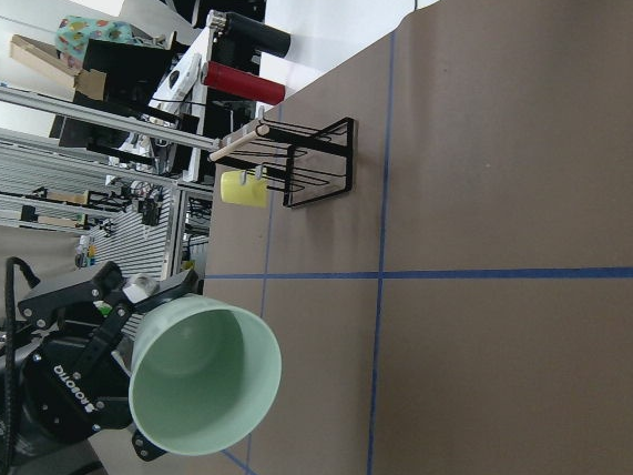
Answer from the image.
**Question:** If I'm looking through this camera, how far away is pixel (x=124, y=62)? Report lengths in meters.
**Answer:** Roughly 2.032 meters from the viewpoint.

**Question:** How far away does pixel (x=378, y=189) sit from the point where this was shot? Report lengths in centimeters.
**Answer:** Estimated at 80.8 centimeters.

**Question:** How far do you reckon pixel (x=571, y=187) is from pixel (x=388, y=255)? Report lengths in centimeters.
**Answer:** I'd say 29.4 centimeters.

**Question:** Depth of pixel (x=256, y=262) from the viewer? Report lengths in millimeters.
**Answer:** 1170 millimeters from the camera.

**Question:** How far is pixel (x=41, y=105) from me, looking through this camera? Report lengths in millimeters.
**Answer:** Depth: 1232 millimeters.

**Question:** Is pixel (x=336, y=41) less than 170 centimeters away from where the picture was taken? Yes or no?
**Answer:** Yes.

